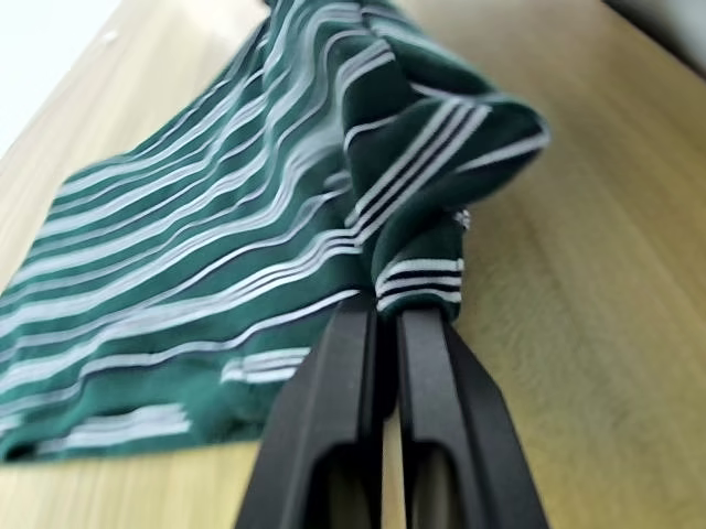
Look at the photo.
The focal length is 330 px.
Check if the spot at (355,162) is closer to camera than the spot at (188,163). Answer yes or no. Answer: yes
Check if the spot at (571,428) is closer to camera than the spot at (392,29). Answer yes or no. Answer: yes
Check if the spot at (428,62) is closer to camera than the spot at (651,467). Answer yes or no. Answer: no
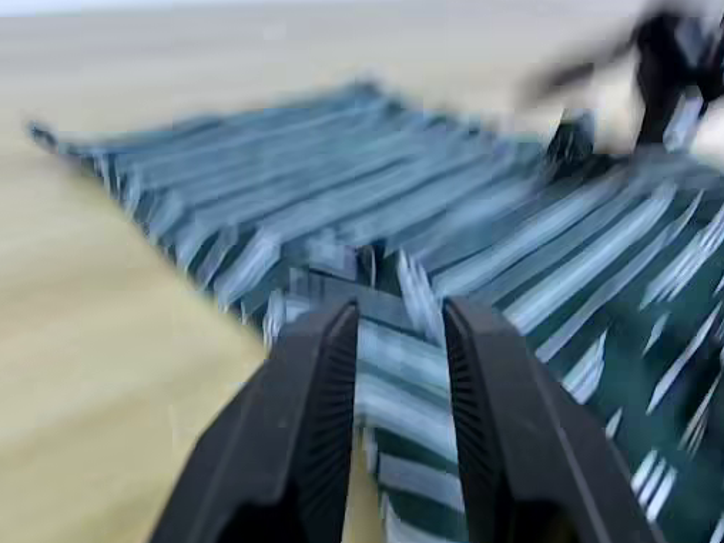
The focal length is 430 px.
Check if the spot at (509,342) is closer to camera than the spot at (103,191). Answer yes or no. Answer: yes
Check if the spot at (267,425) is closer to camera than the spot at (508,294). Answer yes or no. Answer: yes
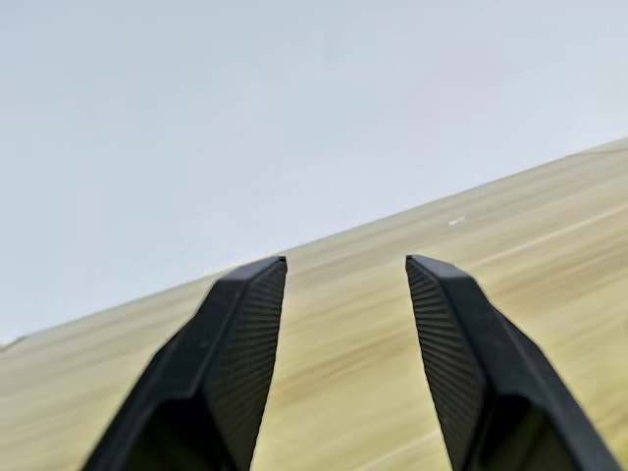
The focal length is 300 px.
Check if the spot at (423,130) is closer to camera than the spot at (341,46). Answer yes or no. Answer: no
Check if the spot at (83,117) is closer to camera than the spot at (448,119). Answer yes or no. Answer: yes
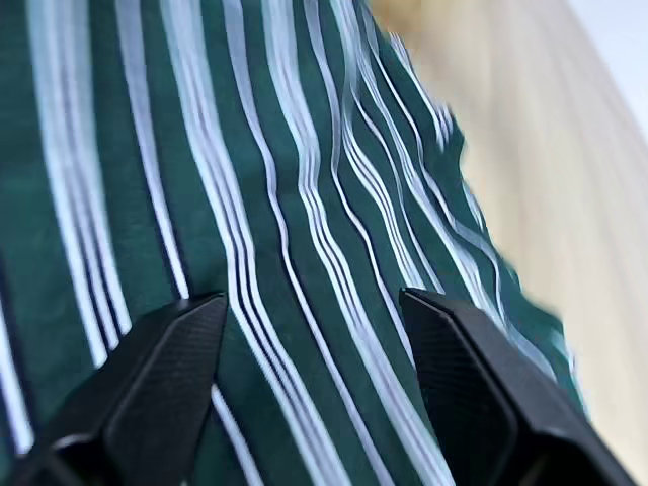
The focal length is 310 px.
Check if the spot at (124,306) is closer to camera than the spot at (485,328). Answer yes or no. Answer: no
